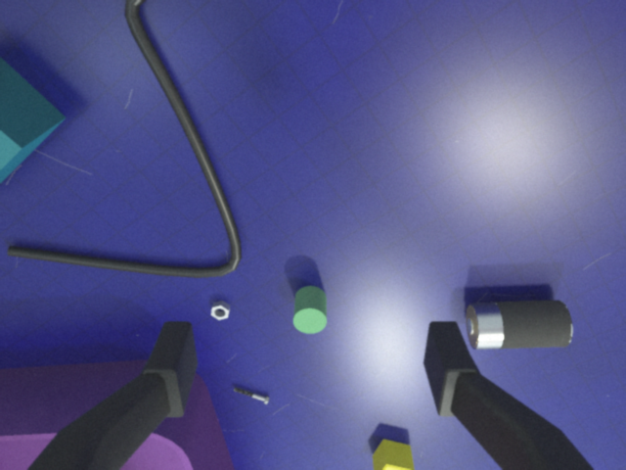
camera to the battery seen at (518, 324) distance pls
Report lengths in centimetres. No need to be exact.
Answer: Roughly 26 cm.
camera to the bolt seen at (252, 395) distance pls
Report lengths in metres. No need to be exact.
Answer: Roughly 0.32 m.
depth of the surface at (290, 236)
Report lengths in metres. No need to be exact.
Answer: Roughly 0.26 m.
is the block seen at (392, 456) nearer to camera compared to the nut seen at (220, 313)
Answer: No.
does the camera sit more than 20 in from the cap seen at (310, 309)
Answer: No.
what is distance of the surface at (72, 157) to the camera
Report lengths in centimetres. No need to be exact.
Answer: Roughly 23 cm.
